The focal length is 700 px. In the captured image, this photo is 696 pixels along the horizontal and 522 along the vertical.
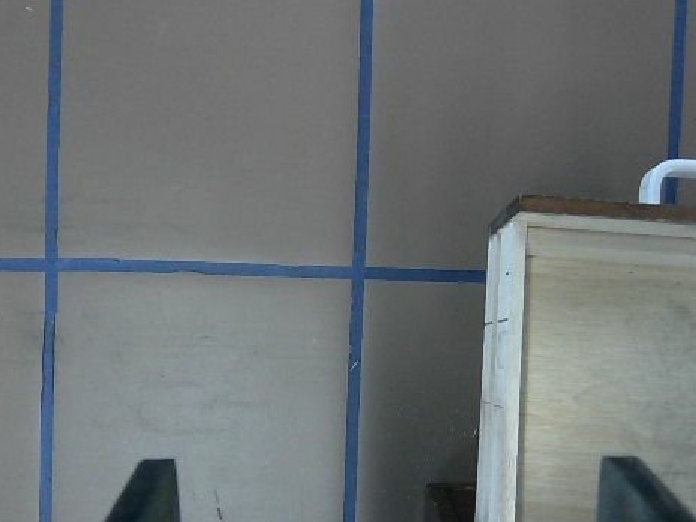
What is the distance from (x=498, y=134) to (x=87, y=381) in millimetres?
373

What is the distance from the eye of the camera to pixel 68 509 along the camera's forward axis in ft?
1.76

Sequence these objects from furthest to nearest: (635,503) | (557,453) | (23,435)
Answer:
(23,435)
(557,453)
(635,503)

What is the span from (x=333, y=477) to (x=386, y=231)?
0.20m

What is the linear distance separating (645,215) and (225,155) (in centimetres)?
31.0

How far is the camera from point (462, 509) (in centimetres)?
48.7

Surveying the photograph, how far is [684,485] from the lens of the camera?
1.378 feet

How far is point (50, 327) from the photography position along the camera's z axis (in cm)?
54.2

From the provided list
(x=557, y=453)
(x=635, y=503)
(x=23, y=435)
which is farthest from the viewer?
(x=23, y=435)

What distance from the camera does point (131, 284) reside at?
0.54 meters

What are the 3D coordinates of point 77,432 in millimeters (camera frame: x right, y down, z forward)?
(-212, 134, 539)

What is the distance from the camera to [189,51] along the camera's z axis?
0.55 meters

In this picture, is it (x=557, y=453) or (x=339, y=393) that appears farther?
(x=339, y=393)

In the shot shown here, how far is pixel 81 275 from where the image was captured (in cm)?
54.3

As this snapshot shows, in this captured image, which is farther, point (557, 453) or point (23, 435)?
point (23, 435)

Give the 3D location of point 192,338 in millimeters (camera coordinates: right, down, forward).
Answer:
(-121, 60, 543)

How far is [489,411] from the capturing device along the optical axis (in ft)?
1.37

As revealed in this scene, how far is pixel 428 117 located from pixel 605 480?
44.1 centimetres

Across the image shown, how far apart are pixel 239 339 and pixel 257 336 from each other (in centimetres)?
1.4

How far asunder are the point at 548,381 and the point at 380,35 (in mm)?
294

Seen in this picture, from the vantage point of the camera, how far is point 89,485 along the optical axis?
21.20 inches

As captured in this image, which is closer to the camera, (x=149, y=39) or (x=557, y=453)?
(x=557, y=453)

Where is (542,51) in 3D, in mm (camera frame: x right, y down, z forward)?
(150, -162, 553)
